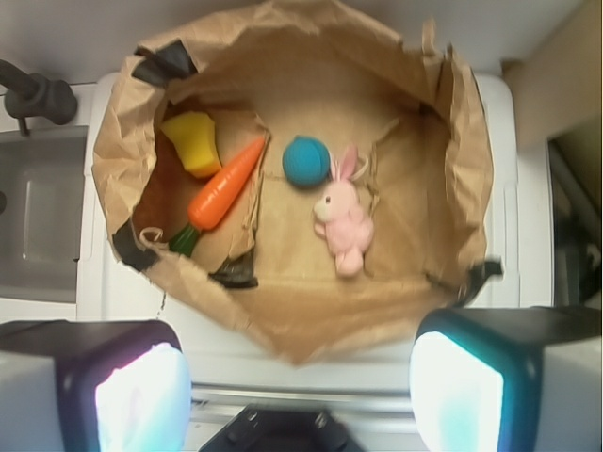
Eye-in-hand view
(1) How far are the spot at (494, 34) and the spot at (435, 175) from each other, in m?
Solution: The distance is about 0.120 metres.
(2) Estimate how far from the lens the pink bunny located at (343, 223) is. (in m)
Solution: About 0.253 metres from the camera.
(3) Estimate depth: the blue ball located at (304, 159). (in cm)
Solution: 25.2 centimetres.
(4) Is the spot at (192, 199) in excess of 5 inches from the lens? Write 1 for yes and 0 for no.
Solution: 1
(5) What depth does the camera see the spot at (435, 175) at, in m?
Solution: Its depth is about 0.273 metres.
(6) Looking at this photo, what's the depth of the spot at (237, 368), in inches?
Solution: That's 10.9 inches.
